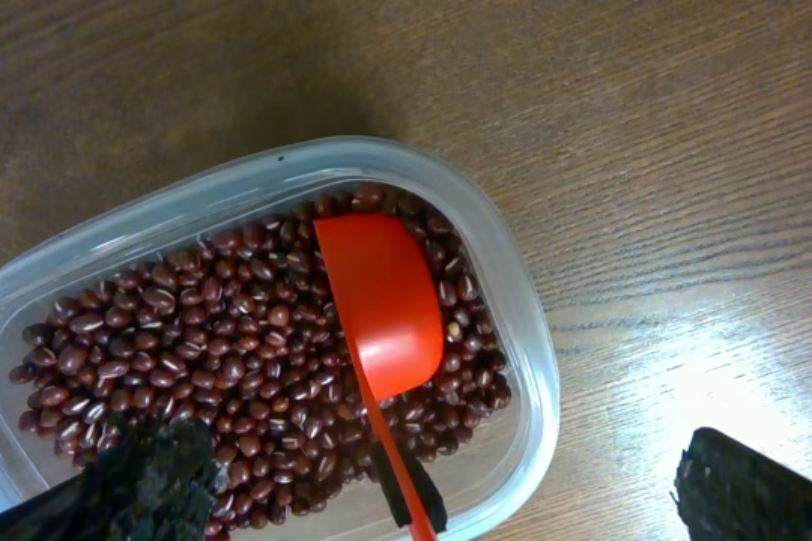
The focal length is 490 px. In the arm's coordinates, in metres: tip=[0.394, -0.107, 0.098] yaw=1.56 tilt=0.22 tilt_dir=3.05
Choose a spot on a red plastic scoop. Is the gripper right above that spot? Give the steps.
Red plastic scoop: pixel (384, 290)
Where the gripper would land: (451, 345)
Gap right in the image ≈ -0.020 m
Gap up in the image ≈ 0.019 m
Image right, in the arm's axes = (cos(yaw), sin(yaw)) = (cos(1.56), sin(1.56)) = (0.011, 1.000)
Image up, in the arm's axes = (-sin(yaw), cos(yaw)) = (-1.000, 0.011)
Move = gap right × image right + gap up × image up = -0.020 × (0.011, 1.000) + 0.019 × (-1.000, 0.011) = (-0.019, -0.020) m
Goal = tip + move = (0.394, -0.107) + (-0.019, -0.020) = (0.375, -0.127) m
Length of the move = √((-0.019)² + (-0.020)²) = 0.028 m
Lined up (within 0.02 m)? 0.028 ≥ 0.02, so no
